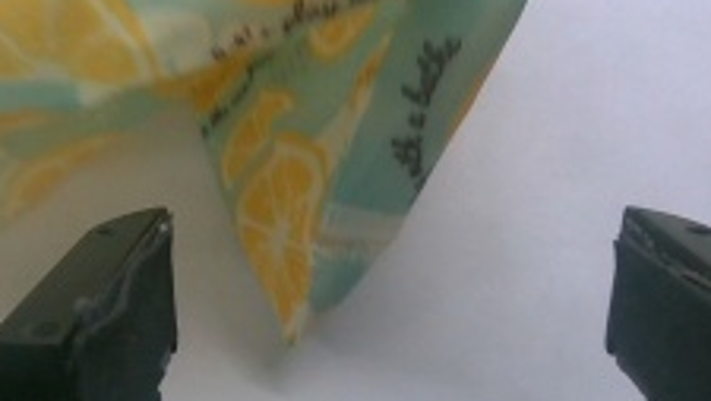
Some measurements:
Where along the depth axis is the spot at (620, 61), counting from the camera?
Looks like 24.9 centimeters.
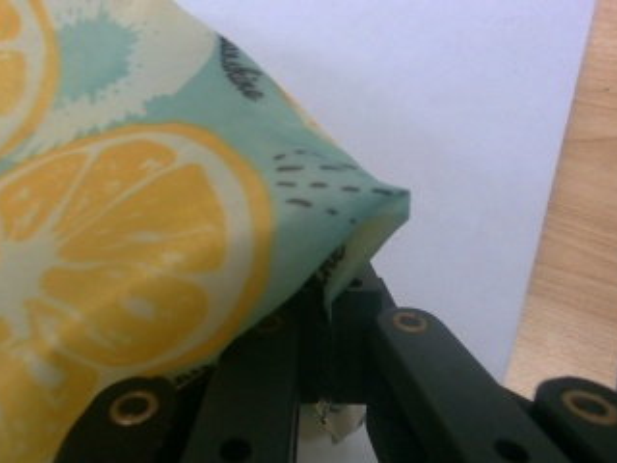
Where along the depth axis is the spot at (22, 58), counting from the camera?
Looks like 9.9 centimeters.
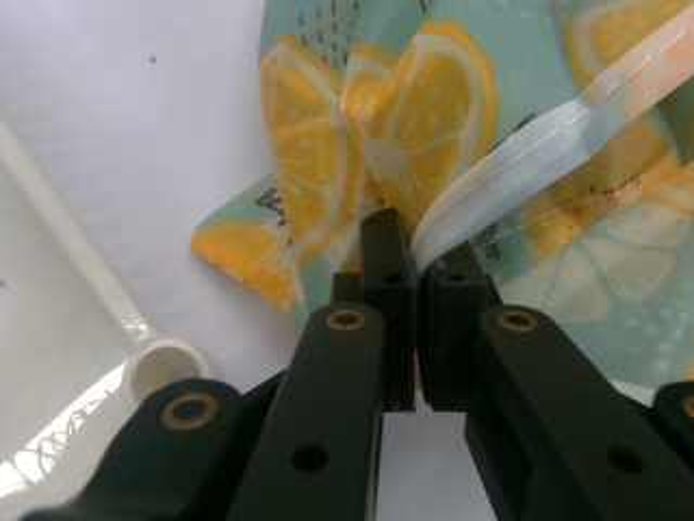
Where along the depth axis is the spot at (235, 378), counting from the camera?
Looks like 13.1 centimeters.
